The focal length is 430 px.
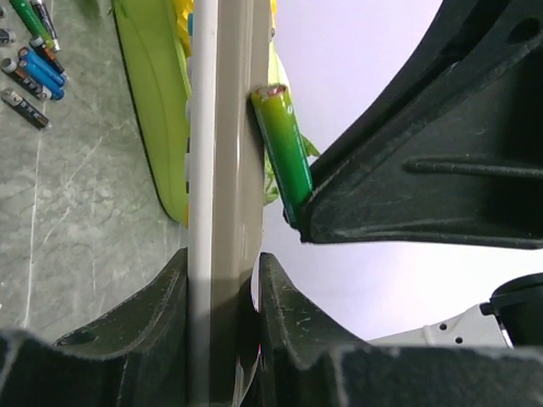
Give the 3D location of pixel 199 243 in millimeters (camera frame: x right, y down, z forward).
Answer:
(-19, 10, 110)

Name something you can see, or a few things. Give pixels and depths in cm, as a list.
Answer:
- remote control (222, 219): 11.1 cm
- green battery (282, 146): 11.7 cm

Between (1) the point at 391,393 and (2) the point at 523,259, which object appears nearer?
(1) the point at 391,393

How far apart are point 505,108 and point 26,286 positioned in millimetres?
283

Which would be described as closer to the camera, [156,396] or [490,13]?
[156,396]

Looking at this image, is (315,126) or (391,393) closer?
(391,393)

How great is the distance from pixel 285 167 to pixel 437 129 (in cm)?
4.5

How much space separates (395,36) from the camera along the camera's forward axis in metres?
0.748

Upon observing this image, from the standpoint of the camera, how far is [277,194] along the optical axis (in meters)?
0.561

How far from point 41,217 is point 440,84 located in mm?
281

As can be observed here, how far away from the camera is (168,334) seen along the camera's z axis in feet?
0.277

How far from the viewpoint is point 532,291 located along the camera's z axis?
0.390 metres

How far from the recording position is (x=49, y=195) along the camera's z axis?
1.035 feet

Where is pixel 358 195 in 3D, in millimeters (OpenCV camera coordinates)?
(25, -2, 126)

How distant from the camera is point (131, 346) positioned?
67 mm

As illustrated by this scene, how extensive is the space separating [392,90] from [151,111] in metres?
0.408

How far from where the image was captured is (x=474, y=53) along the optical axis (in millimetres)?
122

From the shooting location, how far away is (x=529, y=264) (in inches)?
28.55
